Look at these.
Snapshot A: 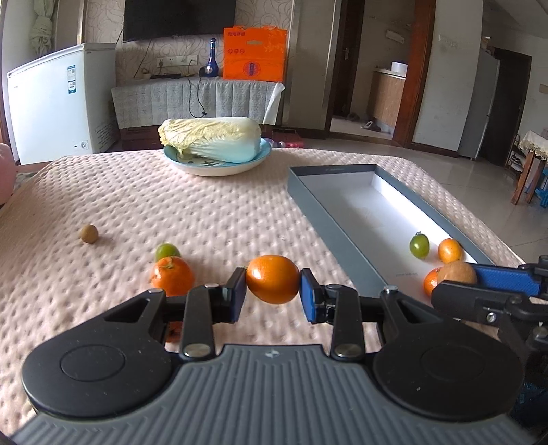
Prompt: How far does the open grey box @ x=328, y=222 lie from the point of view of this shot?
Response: 28.3 cm.

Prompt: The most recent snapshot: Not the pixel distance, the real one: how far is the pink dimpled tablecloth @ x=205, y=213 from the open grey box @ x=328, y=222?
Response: 16.3 cm.

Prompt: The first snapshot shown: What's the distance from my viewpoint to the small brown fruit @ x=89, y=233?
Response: 25.3 cm.

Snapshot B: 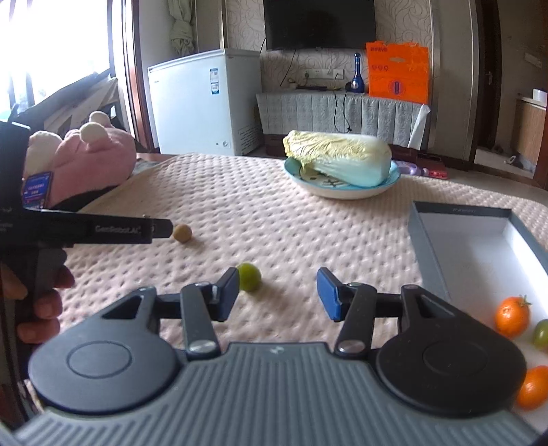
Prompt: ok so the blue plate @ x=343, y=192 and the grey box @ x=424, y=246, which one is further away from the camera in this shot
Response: The blue plate.

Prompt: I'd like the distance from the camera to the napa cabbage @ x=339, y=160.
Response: 38.8 cm.

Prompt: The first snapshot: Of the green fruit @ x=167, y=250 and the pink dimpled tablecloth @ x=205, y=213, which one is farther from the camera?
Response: The pink dimpled tablecloth.

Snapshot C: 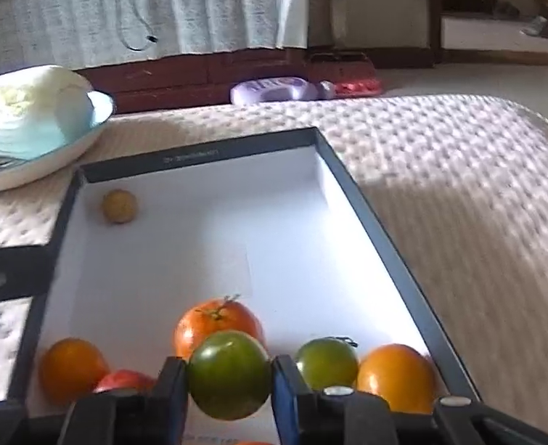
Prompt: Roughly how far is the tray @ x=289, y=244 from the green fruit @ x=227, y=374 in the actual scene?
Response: 20.3 cm.

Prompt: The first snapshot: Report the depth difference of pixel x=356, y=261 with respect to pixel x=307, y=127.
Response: -194.6 cm.

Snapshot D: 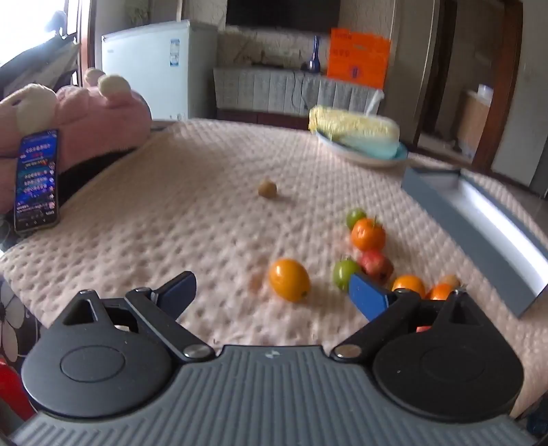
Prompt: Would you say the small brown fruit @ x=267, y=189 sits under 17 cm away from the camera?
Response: No.

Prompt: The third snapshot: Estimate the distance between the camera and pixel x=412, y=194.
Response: 36.8 cm.

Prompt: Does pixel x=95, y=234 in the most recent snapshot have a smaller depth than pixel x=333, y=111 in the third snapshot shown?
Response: Yes.

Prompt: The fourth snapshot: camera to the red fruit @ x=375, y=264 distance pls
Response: 22.0 cm.

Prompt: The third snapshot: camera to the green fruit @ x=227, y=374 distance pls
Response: 12.6 cm.

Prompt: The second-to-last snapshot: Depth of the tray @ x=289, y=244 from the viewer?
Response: 32.6 cm.

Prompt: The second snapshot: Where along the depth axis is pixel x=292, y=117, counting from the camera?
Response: 175.6 cm.

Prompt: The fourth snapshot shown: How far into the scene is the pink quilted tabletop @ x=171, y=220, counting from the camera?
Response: 28.3 cm.

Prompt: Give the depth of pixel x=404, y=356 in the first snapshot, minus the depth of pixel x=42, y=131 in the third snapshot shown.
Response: -37.2 cm.

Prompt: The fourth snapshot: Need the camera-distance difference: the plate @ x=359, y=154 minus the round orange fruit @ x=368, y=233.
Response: 18.1 cm.

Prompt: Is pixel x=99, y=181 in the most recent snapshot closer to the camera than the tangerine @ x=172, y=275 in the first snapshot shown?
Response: No.

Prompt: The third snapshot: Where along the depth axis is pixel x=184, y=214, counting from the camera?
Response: 36.1 cm.

